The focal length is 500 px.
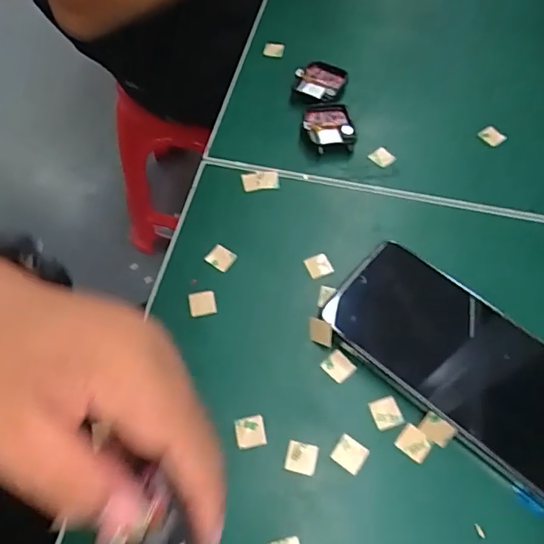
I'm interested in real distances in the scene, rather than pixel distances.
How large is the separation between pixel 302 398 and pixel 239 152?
0.188 metres

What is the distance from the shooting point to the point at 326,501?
10.15 inches

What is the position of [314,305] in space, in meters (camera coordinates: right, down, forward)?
(0.027, 0.021, 0.314)

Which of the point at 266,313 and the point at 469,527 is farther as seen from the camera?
the point at 266,313

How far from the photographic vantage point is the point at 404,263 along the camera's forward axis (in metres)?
0.312

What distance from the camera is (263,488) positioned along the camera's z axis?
0.859 ft

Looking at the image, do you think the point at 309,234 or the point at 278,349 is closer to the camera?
the point at 278,349

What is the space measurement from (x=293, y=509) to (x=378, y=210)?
0.203 metres

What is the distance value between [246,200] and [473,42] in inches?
9.48

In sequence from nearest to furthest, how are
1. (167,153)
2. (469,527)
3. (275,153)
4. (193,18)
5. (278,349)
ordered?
1. (469,527)
2. (278,349)
3. (275,153)
4. (193,18)
5. (167,153)

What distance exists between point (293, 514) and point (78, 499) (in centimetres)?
11.8

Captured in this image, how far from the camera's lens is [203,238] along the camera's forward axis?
0.345 m

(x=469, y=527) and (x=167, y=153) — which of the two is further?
(x=167, y=153)

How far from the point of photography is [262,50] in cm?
43.1

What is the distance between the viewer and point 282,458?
26.9 cm

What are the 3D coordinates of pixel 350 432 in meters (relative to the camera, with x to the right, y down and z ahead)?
(0.043, 0.089, 0.277)

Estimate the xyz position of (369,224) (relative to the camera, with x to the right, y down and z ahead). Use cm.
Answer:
(6.8, -3.3, 34.7)

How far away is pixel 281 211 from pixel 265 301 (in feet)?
0.236

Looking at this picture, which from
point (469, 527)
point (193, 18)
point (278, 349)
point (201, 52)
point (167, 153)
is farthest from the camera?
point (167, 153)

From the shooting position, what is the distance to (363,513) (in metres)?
0.254

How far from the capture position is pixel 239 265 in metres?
0.331

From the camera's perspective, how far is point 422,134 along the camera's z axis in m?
0.391

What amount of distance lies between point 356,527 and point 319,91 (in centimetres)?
31.2
